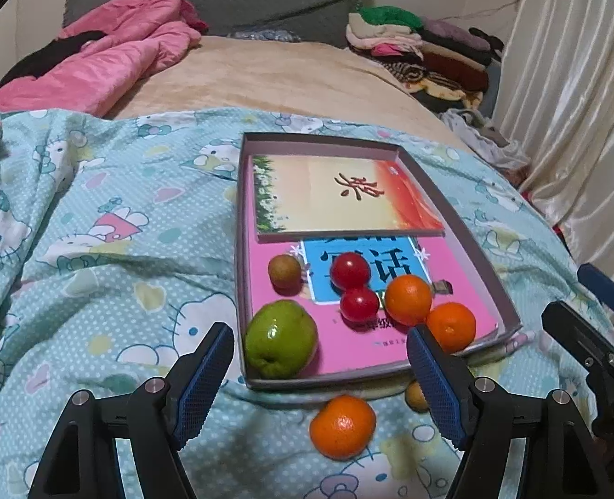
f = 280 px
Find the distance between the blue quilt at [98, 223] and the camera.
roughly 22.0 cm
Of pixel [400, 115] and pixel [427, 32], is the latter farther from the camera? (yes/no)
yes
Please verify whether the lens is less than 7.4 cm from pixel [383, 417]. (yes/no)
no
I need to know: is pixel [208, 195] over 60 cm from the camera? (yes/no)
no
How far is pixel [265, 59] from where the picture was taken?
roughly 82.8 cm
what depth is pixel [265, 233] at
roughly 24.6 cm
